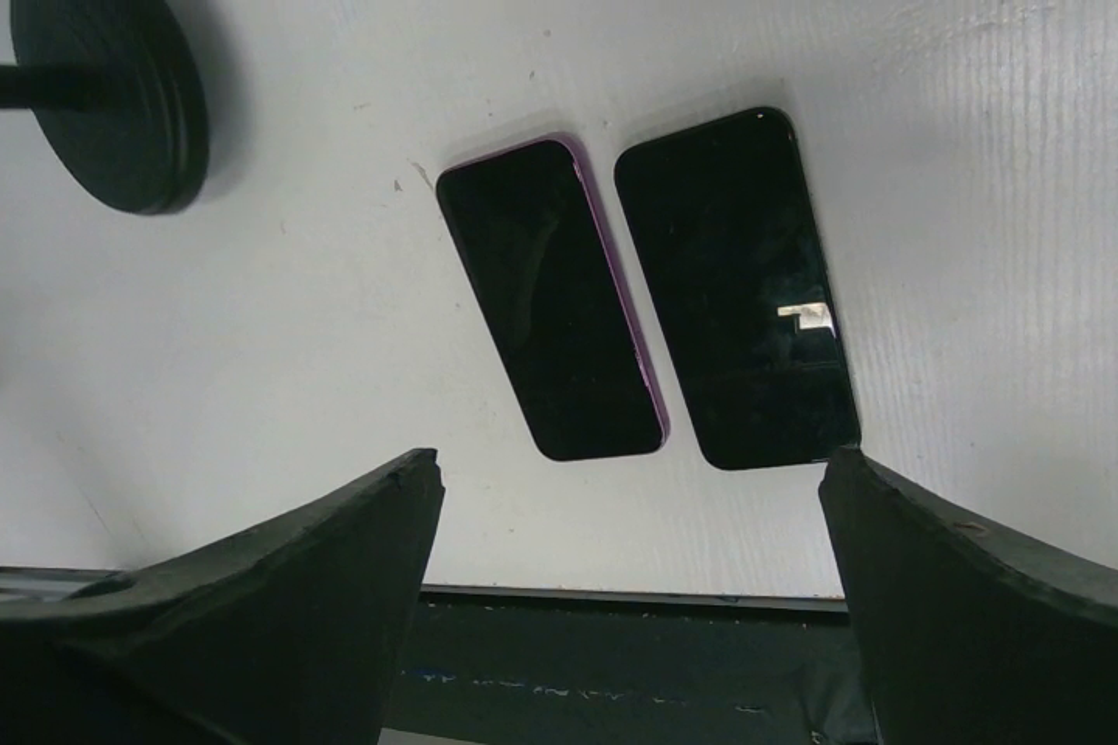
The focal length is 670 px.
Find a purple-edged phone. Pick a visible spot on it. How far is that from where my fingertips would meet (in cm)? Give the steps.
Where the fingertips would meet: at (634, 458), depth ≈ 14.9 cm
Purple-edged phone: at (548, 295), depth ≈ 29.9 cm
Ahead = object depth - fingertip depth = 29.9 - 14.9 = 15.0 cm
Right of the fingertips ≈ -4.0 cm
Down from the fingertips ≈ -5.5 cm
Distance = √(ahead² + right² + down²) = √(15.0² + (-4.0)² + (-5.5)²) = 16.5 cm
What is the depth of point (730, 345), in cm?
28.2
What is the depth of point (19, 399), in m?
0.491
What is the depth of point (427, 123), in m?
0.291
